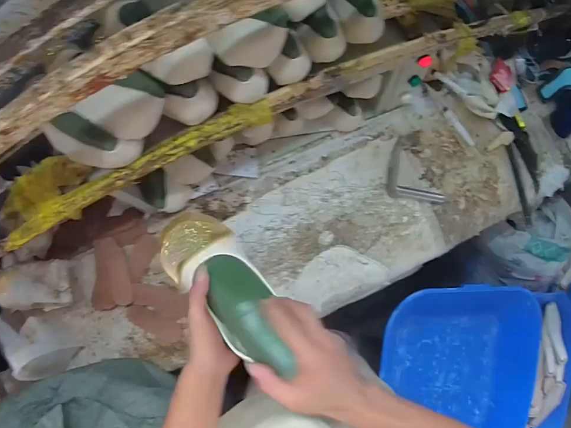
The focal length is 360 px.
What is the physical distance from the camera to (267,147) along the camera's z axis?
0.776 m

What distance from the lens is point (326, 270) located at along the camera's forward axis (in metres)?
0.738

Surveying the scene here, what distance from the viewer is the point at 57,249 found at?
29.68 inches

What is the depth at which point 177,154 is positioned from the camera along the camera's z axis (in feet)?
1.640

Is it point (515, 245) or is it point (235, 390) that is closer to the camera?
point (235, 390)

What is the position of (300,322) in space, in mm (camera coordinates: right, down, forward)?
(18, 114, 372)

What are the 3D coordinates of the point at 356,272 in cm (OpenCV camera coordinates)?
(15.1, 11.8, 74.0)

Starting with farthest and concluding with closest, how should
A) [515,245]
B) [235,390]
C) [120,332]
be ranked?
1. [515,245]
2. [120,332]
3. [235,390]

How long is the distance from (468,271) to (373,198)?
0.785 metres

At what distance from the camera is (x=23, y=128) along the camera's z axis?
0.258 metres

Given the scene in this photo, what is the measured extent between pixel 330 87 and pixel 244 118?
143 millimetres

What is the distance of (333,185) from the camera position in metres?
0.781

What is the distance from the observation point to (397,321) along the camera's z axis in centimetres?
86.5

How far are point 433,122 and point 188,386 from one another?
767 millimetres

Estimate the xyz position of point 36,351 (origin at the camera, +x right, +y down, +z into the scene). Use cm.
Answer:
(-49.7, 27.9, 56.5)

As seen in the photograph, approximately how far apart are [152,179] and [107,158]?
0.748ft

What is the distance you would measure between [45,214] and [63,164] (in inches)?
3.48

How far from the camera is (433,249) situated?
749mm

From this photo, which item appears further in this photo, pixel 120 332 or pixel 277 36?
pixel 120 332

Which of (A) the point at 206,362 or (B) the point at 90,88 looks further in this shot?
(A) the point at 206,362

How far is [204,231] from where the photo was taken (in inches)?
18.90

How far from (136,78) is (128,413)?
23.35 inches

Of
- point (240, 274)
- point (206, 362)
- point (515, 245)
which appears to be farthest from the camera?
point (515, 245)
